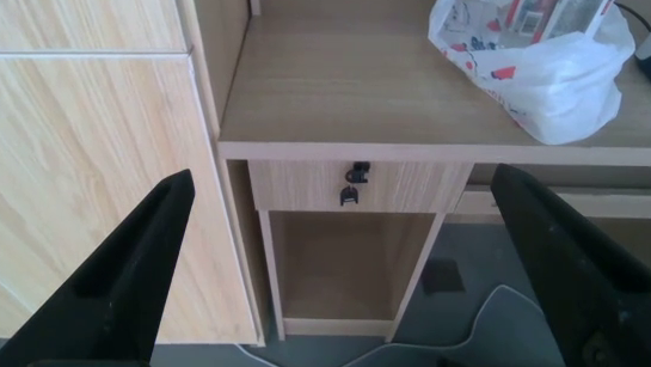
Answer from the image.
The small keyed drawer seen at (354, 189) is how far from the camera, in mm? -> ~515 millimeters
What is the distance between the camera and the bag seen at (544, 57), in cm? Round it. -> ~44 centimeters
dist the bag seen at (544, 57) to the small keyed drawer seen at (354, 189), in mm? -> ~258 millimeters
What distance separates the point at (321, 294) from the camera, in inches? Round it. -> ~38 inches
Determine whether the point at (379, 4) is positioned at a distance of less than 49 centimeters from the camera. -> no
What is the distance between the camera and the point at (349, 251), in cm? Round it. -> ~103 centimeters
